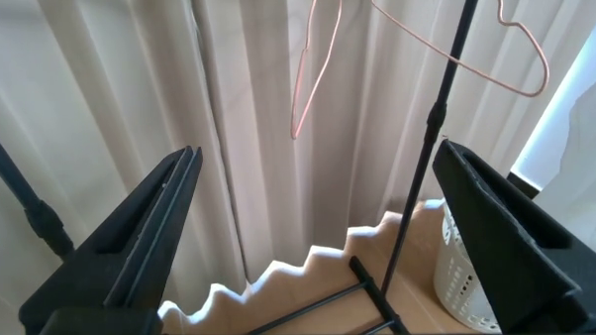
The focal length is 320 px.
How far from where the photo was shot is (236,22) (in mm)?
672

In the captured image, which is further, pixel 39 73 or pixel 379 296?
pixel 379 296

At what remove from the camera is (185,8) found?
1.979 feet

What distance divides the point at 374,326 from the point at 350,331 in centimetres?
9.1

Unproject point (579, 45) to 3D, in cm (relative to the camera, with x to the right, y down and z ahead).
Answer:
(105.7, -45.9, 122.7)

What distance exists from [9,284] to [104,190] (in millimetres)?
370

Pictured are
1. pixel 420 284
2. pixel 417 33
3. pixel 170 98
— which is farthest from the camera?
pixel 420 284

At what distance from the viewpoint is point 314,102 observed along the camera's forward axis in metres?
0.912

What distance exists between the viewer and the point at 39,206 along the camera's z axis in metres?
0.435

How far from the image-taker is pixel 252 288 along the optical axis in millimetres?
1288

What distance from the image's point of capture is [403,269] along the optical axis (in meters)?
1.353

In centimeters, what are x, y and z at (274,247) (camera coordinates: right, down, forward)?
(-9.2, 30.8, 125.7)

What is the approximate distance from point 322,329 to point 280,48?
965mm

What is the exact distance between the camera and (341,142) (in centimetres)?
104.0

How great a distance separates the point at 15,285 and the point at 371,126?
111.0cm

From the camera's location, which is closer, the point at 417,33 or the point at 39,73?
the point at 39,73

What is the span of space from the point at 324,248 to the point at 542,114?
1140 mm

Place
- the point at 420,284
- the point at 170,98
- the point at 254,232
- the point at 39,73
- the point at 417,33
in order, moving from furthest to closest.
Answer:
1. the point at 420,284
2. the point at 254,232
3. the point at 417,33
4. the point at 170,98
5. the point at 39,73

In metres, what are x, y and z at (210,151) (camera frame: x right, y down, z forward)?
(-0.221, -0.042, 0.811)

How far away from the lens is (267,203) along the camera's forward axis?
1.082 m

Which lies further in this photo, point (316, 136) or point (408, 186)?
point (408, 186)

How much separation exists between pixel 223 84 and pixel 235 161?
0.221 metres

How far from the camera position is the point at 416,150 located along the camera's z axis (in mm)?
1271
